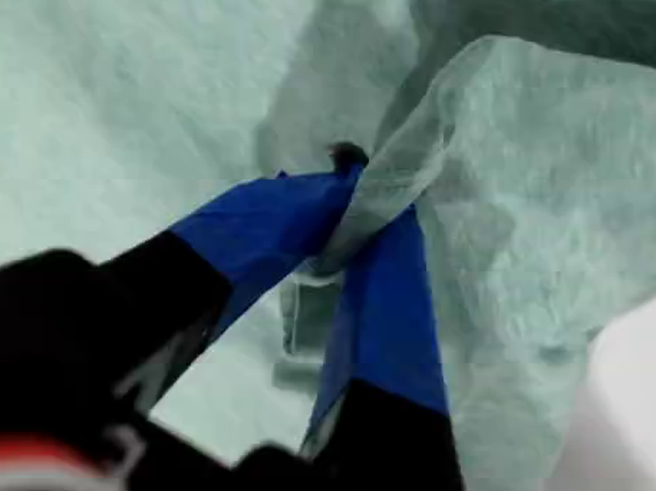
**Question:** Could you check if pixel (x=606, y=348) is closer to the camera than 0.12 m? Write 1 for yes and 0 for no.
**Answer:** 0

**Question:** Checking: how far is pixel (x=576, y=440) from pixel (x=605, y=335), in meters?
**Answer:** The real-world distance between pixel (x=576, y=440) and pixel (x=605, y=335) is approximately 0.032 m.

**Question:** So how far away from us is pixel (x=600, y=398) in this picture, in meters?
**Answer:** The z-distance from the camera to pixel (x=600, y=398) is 0.182 m.

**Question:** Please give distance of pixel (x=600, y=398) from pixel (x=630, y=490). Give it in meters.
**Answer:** Measured point to point, pixel (x=600, y=398) and pixel (x=630, y=490) are 0.027 m apart.

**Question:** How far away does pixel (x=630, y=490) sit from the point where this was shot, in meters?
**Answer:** The distance between the lens and pixel (x=630, y=490) is 0.187 m.

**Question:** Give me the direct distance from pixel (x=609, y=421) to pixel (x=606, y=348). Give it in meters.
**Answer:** The real-world distance between pixel (x=609, y=421) and pixel (x=606, y=348) is approximately 0.021 m.

